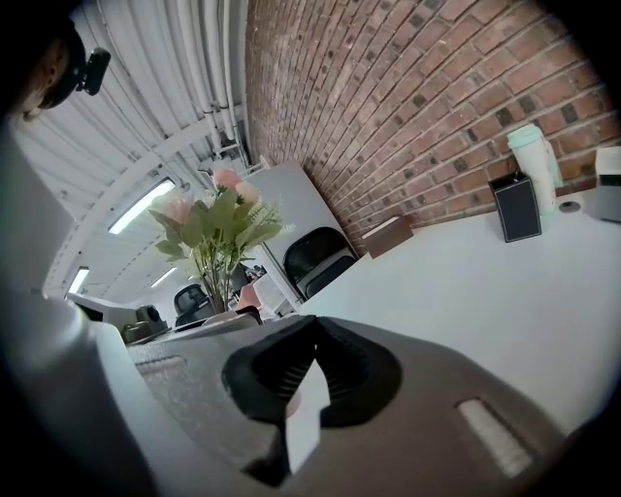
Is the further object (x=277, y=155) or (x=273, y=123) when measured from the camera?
(x=277, y=155)

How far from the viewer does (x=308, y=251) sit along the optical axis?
0.90 metres

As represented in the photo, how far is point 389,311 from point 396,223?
386 mm

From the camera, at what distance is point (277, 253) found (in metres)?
0.88

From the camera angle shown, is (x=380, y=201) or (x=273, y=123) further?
(x=273, y=123)

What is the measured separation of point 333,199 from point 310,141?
16.68 inches

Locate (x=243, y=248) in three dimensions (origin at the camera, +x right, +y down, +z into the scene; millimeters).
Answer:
(-83, 5, 168)

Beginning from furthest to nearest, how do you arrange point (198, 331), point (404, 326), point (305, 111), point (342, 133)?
point (305, 111), point (342, 133), point (404, 326), point (198, 331)

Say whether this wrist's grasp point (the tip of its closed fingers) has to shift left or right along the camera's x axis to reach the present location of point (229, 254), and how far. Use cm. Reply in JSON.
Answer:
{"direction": "left", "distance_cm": 8.9}

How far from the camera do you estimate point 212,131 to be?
3.912 ft

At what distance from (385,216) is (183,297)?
4.991 feet

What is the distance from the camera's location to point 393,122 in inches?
15.89

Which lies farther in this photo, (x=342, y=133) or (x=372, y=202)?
(x=372, y=202)

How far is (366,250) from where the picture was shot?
3.440ft

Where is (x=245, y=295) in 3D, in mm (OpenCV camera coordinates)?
(-1134, 868, 2335)

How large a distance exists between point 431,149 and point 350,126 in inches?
14.60

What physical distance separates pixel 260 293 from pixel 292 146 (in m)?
1.77

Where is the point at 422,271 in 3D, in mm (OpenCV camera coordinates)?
(300, 71, 342)

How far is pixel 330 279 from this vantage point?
91.4cm

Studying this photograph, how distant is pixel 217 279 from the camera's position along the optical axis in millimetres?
150

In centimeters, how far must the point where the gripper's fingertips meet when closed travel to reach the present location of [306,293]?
79.1

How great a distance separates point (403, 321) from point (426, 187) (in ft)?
1.62

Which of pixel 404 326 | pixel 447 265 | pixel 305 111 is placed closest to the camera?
pixel 404 326

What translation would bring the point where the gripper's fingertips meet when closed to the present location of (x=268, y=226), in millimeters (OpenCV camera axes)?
(-47, -76, 72)

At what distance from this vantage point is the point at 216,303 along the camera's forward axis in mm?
136

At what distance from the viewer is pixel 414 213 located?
0.56m

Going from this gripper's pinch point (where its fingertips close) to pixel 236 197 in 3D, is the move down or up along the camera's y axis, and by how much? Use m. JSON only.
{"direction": "up", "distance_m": 0.106}
